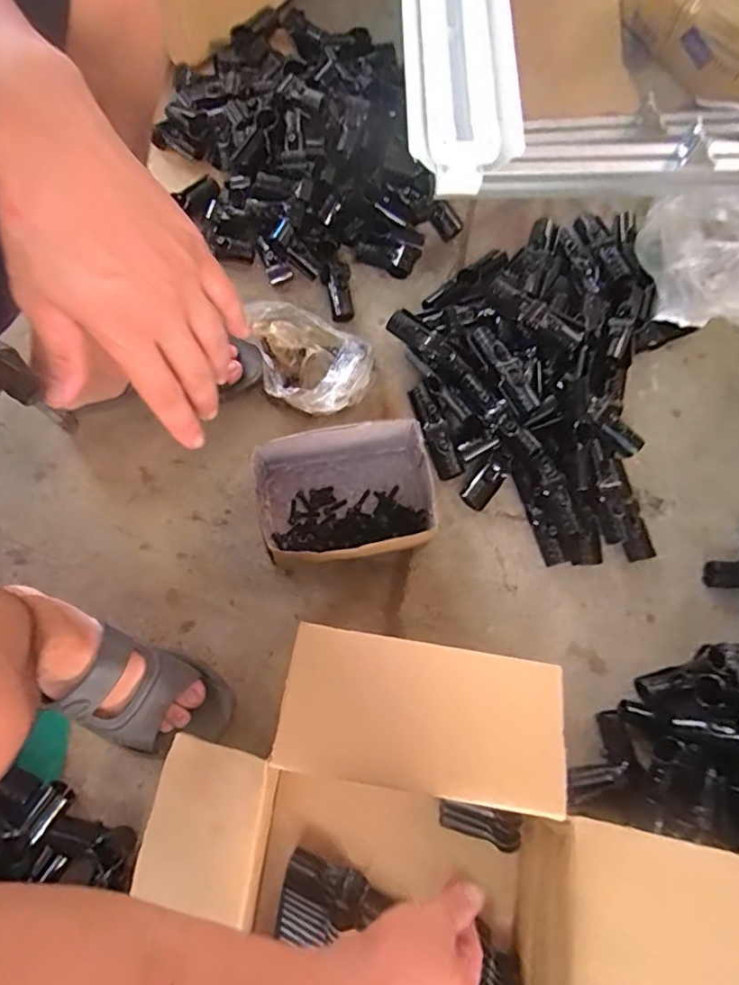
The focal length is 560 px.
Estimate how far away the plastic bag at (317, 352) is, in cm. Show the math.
Endpoints: (245, 309), (372, 375)
Actual size ≈ 18.7 cm
Size in pixels = √((372 − 245)² + (375 − 309)²) = 143 px
Distance from the camera = focal length × actual size / size in pixels = 560 × 18.7 / 143 = 73.2 cm
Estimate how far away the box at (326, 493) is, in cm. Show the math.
Endpoints: (254, 491), (435, 491)
Actual size ≈ 21.2 cm
Size in pixels = 435 − 254 = 181 px
Distance from the camera = focal length × actual size / size in pixels = 560 × 21.2 / 181 = 65.6 cm
